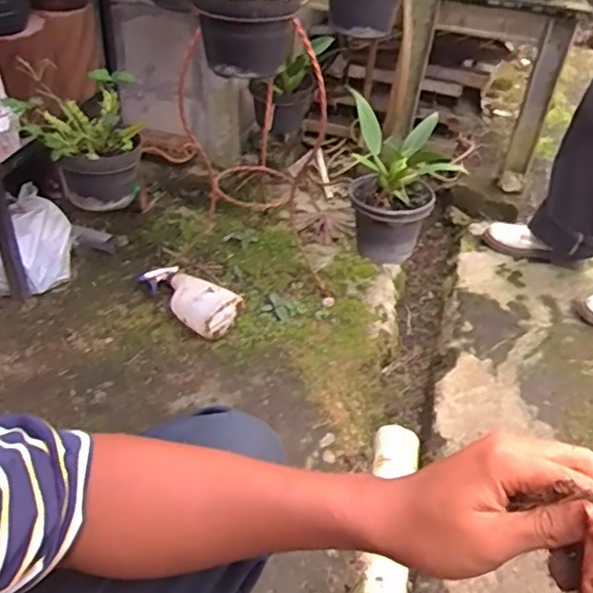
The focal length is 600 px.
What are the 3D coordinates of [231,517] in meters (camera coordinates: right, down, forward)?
(-0.041, 0.139, 0.376)

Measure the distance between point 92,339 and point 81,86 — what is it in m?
0.625

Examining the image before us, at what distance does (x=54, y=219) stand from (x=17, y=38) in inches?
14.56

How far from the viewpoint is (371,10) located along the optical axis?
1.225 metres

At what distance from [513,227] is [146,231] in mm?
980

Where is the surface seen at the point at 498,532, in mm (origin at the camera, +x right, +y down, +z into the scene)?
(111, 129, 327)

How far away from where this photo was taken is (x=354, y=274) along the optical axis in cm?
150.2

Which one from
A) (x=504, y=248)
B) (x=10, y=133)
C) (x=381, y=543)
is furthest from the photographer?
(x=504, y=248)

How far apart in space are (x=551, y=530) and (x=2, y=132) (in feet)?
3.720

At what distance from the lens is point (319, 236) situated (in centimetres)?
162.9

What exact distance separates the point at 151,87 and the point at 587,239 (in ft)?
3.914

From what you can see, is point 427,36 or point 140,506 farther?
point 427,36

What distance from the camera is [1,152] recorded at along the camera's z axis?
3.732 ft

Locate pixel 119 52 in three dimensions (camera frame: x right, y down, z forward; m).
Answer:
(-0.462, -0.638, 1.559)

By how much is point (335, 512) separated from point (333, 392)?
2.804 feet

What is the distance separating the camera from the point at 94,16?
1384 millimetres

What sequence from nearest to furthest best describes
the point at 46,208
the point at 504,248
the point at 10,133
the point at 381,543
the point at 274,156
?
the point at 381,543 < the point at 10,133 < the point at 46,208 < the point at 504,248 < the point at 274,156

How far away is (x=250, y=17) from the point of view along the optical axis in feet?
2.932

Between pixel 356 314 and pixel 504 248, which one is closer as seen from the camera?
pixel 356 314

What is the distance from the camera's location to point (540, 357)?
130.0 cm

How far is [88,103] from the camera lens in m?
1.408

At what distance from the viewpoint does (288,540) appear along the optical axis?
37.7 cm

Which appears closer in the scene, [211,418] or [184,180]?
[211,418]
